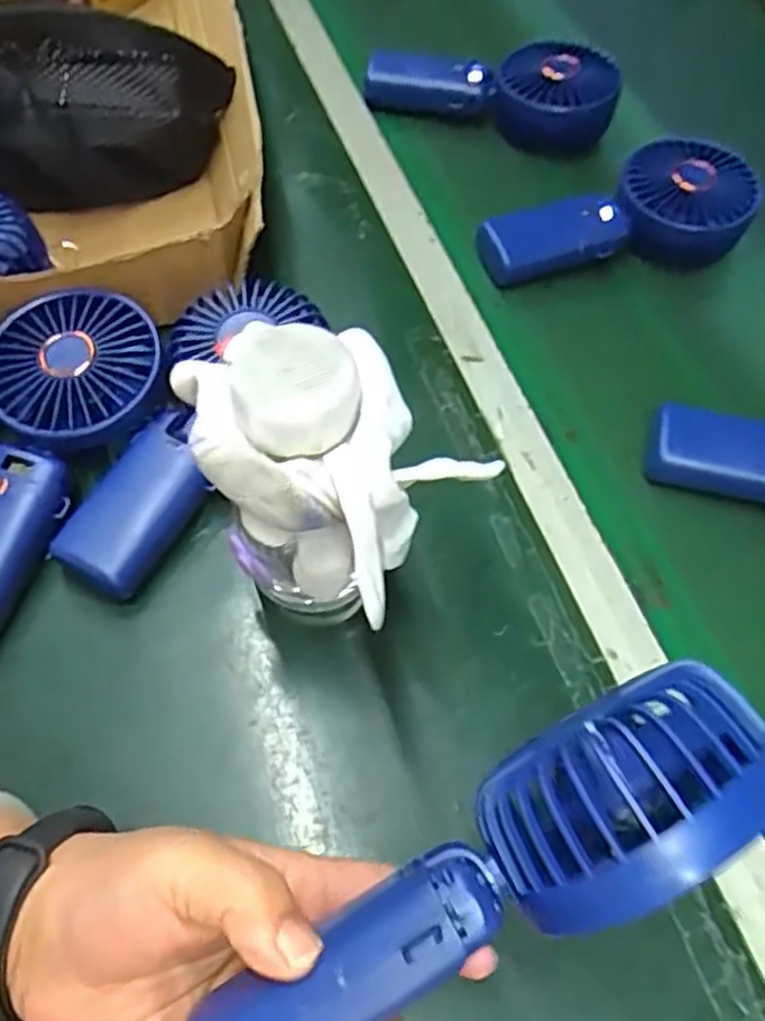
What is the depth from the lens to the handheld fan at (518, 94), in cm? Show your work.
Edge pixels: (363, 93), (621, 93)
True span across the view ≈ 19.4 cm
Span in the image = 621 - 363 = 258 px
Focal length ≈ 750 px
Depth = focal length × true span / span in the image = 750 × 19.4 / 258 = 56.4 cm
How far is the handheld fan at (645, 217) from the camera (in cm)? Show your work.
Edge pixels: (478, 227), (762, 198)
True span across the view ≈ 18.8 cm
Span in the image = √((762 - 478)² + (227 - 198)²) = 285 px
Depth = focal length × true span / span in the image = 750 × 18.8 / 285 = 49.5 cm
